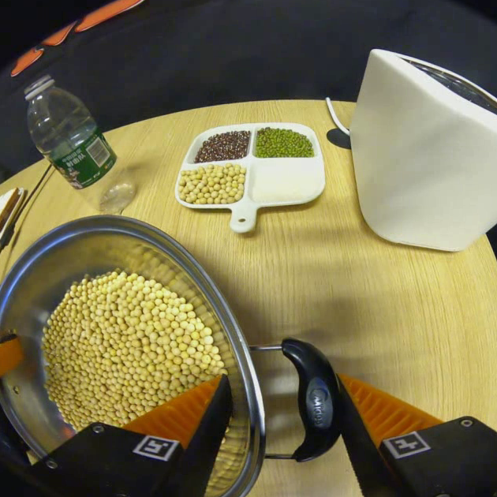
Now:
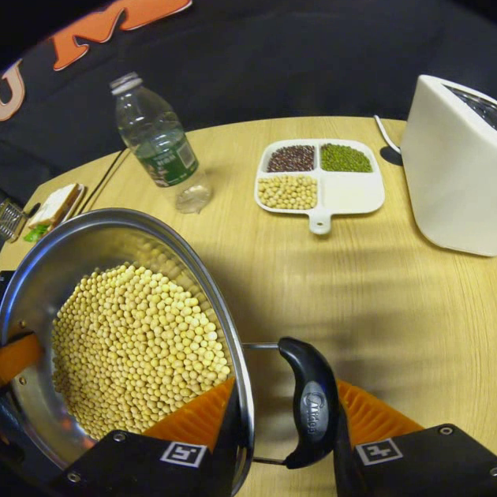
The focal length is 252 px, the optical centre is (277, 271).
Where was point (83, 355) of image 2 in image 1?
[75, 362]
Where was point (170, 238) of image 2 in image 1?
moved
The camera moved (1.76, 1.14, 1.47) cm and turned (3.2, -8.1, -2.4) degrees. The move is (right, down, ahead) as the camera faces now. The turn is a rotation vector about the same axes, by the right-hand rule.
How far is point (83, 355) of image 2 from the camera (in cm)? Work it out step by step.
In image 1: (75, 362)
Lens distortion: too large to triangulate
Depth by eye ≈ 16.8 cm
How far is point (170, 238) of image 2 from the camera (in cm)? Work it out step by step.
In image 1: it moved, so can't triangulate
Depth by eye ≈ 14.0 cm
